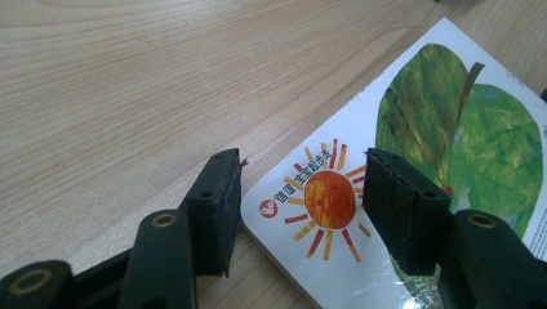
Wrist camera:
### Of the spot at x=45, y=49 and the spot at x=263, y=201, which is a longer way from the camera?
The spot at x=45, y=49.

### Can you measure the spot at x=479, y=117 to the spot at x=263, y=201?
129 millimetres.

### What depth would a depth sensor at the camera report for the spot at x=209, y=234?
68 millimetres.

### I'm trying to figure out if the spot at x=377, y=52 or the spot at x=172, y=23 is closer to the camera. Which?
The spot at x=172, y=23.

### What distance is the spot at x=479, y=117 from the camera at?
148 millimetres.

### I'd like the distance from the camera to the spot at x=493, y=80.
167 millimetres.

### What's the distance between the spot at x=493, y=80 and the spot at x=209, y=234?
189 millimetres.

